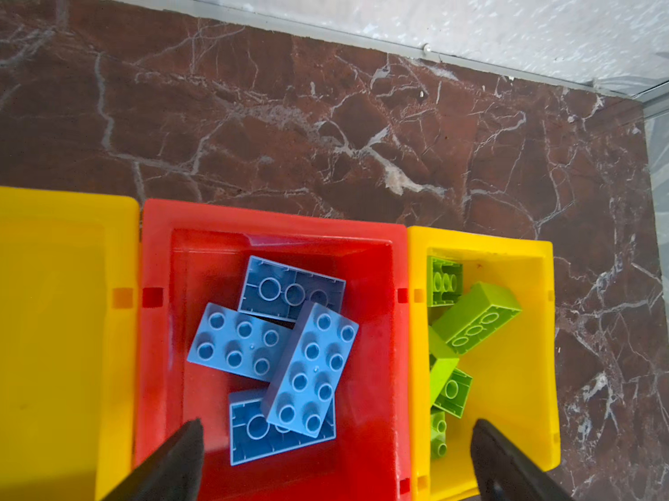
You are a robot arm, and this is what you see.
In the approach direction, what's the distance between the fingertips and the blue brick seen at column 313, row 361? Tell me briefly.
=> 7 centimetres or so.
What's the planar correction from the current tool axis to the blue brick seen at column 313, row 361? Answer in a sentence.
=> Shift 1 centimetre left and 3 centimetres down.
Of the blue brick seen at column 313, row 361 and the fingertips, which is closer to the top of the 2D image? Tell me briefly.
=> The blue brick seen at column 313, row 361 is closer to the top edge than the fingertips.
